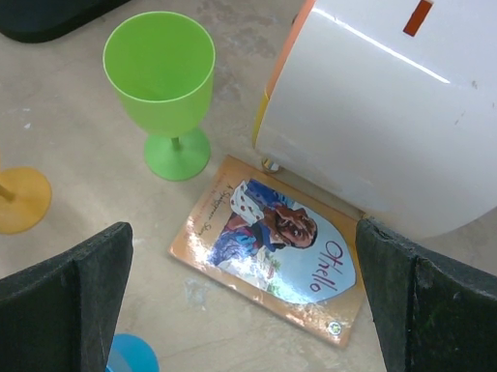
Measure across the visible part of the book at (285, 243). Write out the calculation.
Physical span ≈ 12.8 cm
Edges: (255, 301), (310, 197)
Apparent span = √((310 - 255)² + (301 - 197)²) = 118 px
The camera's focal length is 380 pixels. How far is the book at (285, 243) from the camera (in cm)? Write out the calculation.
Depth = focal length × physical span / apparent span = 380 × 12.8 / 118 = 41.2 cm
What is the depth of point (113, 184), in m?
0.42
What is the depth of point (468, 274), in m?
0.09
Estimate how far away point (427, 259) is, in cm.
9.8
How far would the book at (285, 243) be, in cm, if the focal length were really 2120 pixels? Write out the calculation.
Depth = focal length × physical span / apparent span = 2120 × 12.8 / 118 = 230.0 cm
